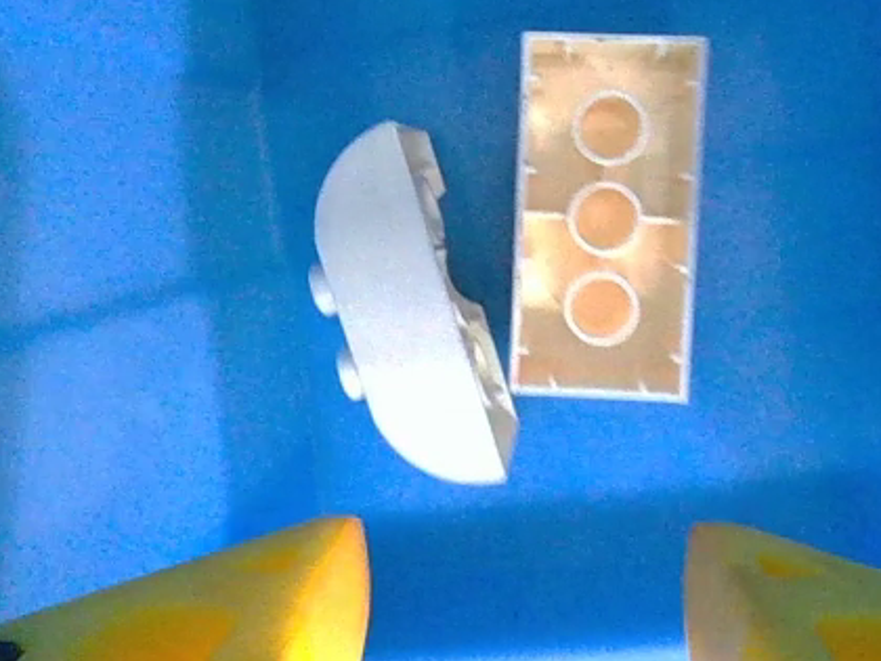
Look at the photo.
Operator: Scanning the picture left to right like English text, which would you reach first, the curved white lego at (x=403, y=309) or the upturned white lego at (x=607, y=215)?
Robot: the curved white lego
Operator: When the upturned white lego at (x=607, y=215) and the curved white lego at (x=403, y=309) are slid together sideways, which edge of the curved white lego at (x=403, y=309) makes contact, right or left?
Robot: right
